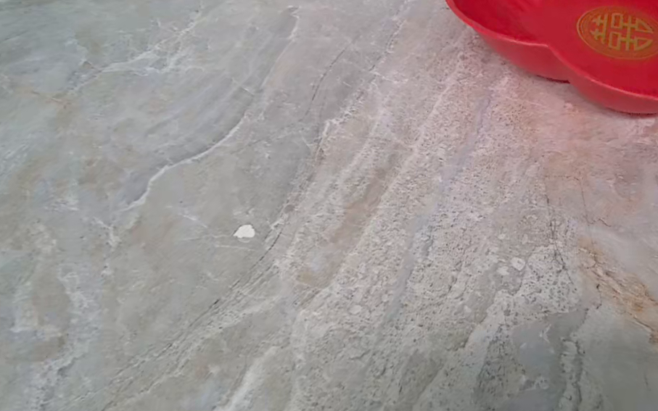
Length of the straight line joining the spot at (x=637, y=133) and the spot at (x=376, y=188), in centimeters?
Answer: 14.4 centimeters.
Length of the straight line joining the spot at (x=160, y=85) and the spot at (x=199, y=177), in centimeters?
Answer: 8.1 centimeters.
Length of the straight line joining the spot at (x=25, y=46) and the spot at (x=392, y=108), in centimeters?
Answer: 23.1 centimeters.
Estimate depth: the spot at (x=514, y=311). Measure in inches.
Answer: 7.4 inches.
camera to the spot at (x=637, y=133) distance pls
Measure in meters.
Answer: 0.230 meters.
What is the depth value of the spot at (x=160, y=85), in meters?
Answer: 0.325 meters.
